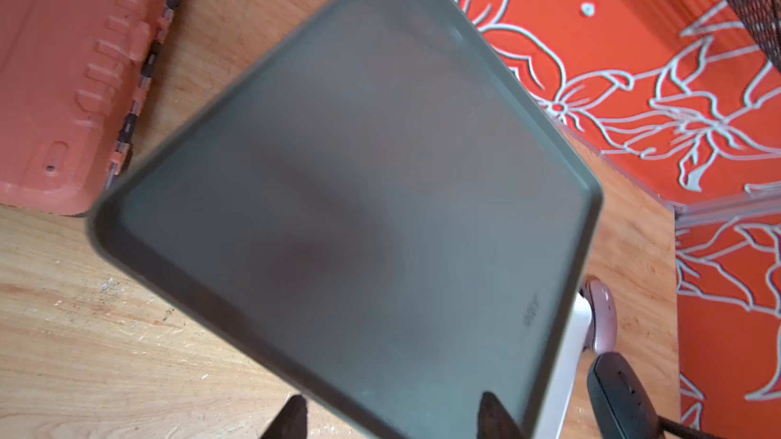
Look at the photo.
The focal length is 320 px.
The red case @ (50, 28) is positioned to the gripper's left.
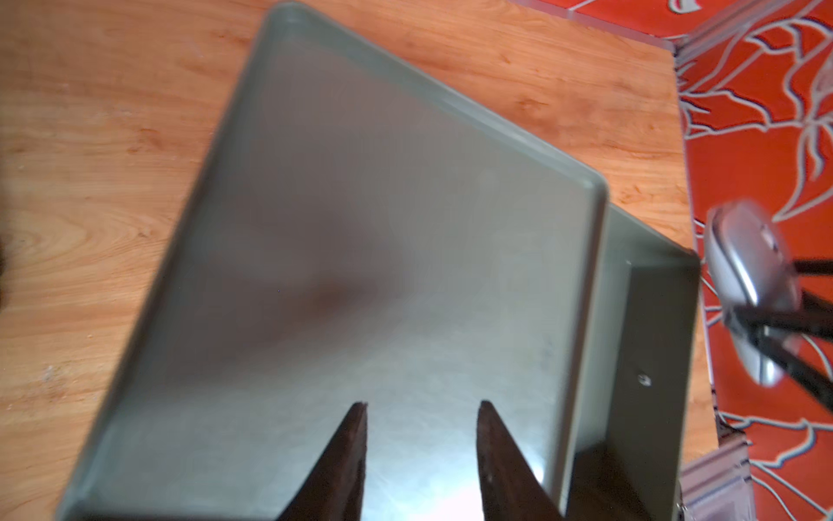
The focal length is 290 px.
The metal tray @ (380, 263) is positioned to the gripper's left.
